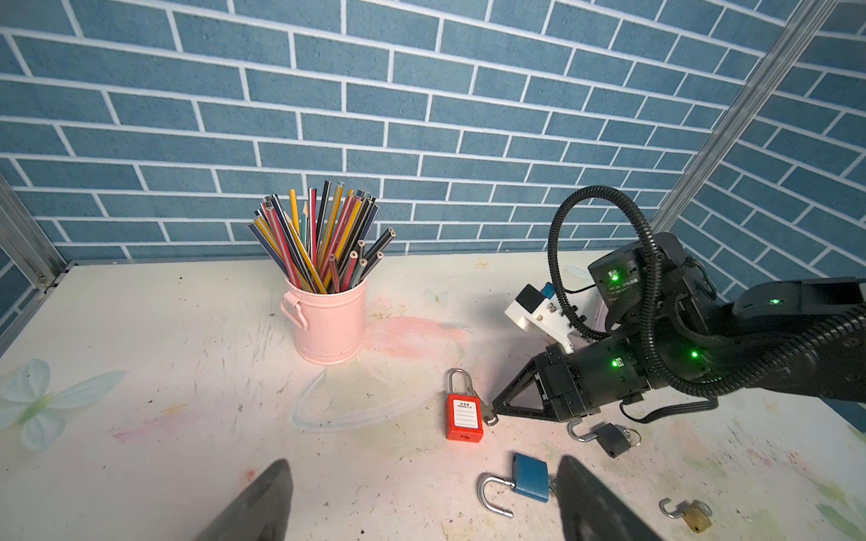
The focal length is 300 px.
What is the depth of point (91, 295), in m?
0.415
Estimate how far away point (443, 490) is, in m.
0.314
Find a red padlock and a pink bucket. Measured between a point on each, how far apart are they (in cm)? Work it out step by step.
Red padlock: pixel (461, 404), depth ≈ 36.3 cm
Pink bucket: pixel (329, 316), depth ≈ 34.1 cm
Gap in the image plane ≈ 18.1 cm
Depth gap = 36.3 − 34.1 = 2.2 cm
Straight-line distance = √(gap in the image plane² + depth gap²) = √(18.1² + 2.2²) = 18.2 cm
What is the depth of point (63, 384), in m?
0.328
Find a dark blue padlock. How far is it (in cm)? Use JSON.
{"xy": [530, 483], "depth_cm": 31.9}
